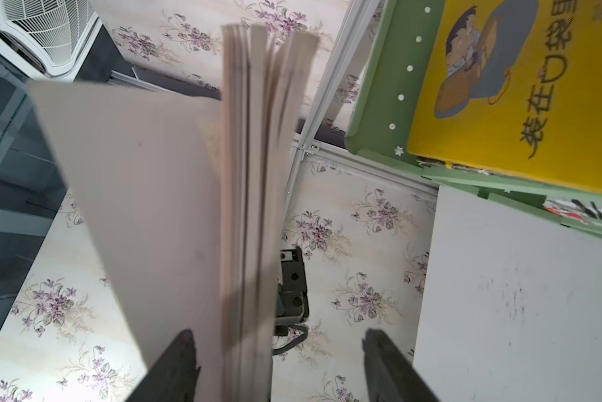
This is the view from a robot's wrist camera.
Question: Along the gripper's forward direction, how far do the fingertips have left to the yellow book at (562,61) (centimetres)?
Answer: 8.6

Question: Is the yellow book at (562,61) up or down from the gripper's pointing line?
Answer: up

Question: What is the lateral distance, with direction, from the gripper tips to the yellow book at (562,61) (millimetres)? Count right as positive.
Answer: 128

